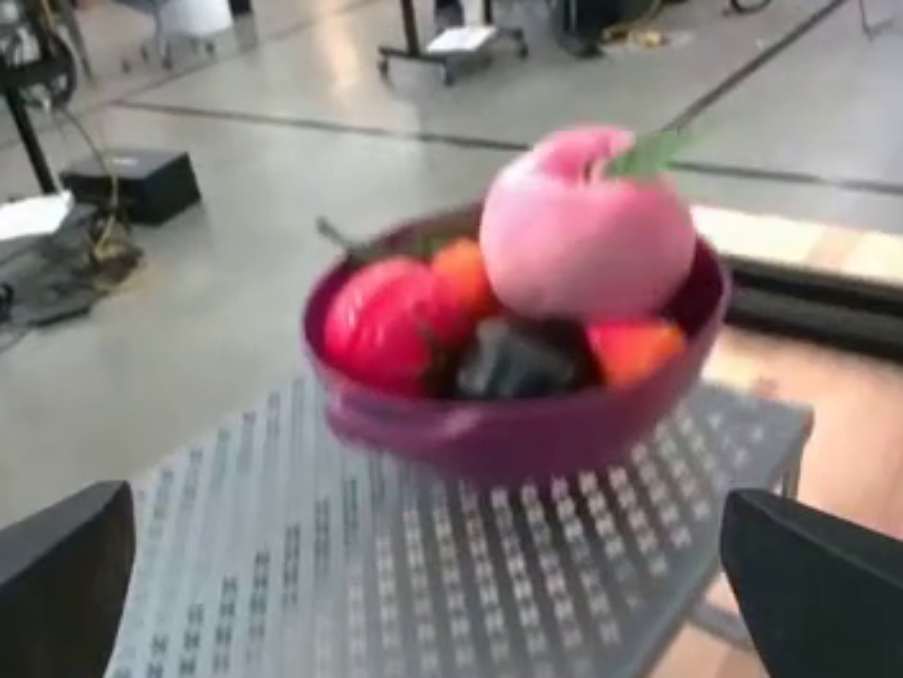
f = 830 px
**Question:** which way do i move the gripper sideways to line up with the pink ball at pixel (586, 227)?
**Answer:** Right

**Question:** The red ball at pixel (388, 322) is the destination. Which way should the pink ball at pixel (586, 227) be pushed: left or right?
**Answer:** Left

